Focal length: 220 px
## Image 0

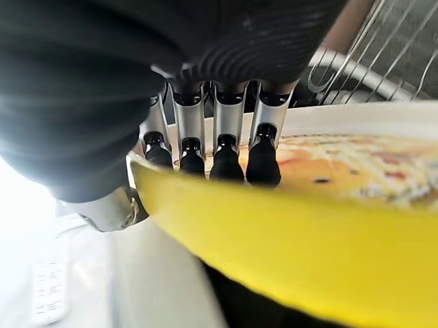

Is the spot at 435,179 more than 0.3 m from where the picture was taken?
no
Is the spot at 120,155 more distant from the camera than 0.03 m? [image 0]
yes
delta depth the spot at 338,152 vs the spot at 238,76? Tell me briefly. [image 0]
The spot at 338,152 is farther by 0.097 m.
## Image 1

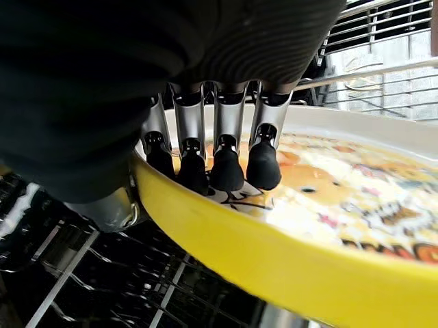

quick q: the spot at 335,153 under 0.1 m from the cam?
no
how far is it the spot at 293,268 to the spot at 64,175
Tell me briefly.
Around 0.071 m, point to point.
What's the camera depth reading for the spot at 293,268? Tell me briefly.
0.060 m or so.
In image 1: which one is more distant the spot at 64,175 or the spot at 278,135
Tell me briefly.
The spot at 278,135 sits farther back.
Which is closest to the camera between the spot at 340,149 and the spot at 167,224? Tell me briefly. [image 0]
The spot at 167,224 is closest.
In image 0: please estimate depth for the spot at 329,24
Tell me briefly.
The spot at 329,24 sits about 0.066 m away.
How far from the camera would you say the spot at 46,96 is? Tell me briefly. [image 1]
It's 0.045 m away.
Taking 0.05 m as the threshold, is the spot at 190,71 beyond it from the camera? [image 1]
yes
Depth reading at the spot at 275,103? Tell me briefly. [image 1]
I'd say 0.111 m.
